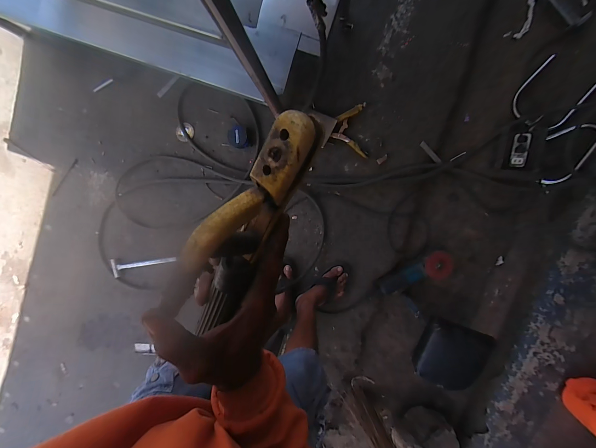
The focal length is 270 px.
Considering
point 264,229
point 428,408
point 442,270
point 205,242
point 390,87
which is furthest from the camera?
point 428,408

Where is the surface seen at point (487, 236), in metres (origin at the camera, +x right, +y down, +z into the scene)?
(0.733, 0.050, 1.034)

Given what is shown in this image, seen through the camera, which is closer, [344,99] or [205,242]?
[205,242]

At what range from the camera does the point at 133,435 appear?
0.222m

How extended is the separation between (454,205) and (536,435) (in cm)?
91.2

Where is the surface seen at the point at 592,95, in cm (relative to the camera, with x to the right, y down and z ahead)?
(88.9, -38.8, 80.9)

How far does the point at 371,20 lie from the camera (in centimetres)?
88.1

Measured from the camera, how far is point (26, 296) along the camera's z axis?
46.73 inches

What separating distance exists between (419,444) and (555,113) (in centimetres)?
124.9

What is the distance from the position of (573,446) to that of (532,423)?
0.204 m

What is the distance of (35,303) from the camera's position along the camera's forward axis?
1.195m

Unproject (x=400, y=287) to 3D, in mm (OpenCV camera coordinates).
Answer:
(396, 245, 1035)

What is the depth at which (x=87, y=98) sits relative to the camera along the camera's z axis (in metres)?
1.028

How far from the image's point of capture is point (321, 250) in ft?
3.289

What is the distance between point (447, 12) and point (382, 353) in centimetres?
125.1

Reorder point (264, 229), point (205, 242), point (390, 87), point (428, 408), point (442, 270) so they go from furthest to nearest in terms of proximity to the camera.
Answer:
point (428, 408)
point (442, 270)
point (390, 87)
point (264, 229)
point (205, 242)

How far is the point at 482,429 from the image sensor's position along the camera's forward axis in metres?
1.001

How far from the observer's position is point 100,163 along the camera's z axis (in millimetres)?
1057

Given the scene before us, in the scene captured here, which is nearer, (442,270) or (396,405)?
(442,270)

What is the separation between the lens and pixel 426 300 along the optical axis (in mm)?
1011

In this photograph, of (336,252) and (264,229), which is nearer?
(264,229)

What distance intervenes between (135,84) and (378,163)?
93.6 centimetres

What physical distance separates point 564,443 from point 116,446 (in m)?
1.552
